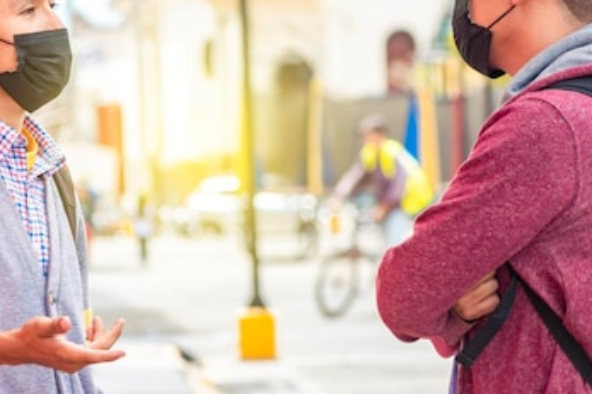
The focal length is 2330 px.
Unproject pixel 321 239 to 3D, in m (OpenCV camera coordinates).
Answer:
(0.56, 0.93, 50.99)

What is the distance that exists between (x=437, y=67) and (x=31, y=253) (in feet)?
157

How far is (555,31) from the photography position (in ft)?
13.0

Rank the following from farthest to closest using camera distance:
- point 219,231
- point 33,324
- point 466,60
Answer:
point 219,231
point 466,60
point 33,324

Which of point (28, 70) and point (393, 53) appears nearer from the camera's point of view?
point (28, 70)

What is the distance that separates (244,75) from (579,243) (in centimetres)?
1659

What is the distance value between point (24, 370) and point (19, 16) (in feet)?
2.08

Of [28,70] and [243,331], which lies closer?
[28,70]

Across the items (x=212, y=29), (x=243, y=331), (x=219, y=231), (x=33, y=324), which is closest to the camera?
(x=33, y=324)

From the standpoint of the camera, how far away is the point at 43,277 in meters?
3.93

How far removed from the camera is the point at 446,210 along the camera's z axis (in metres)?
3.75

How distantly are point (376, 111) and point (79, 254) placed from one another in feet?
181

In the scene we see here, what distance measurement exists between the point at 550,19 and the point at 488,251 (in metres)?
0.47

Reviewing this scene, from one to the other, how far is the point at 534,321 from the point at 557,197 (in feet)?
0.68

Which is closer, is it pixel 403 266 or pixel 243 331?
pixel 403 266

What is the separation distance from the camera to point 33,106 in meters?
4.10

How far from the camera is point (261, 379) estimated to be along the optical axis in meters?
16.7

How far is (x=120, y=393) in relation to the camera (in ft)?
50.8

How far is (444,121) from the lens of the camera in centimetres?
5746

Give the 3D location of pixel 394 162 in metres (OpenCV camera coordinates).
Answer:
(1.00, -0.35, 23.58)

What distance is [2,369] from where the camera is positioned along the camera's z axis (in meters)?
3.84

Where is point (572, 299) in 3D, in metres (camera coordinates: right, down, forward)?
(0.44, 0.16, 3.70)

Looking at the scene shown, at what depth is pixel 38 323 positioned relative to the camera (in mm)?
3505
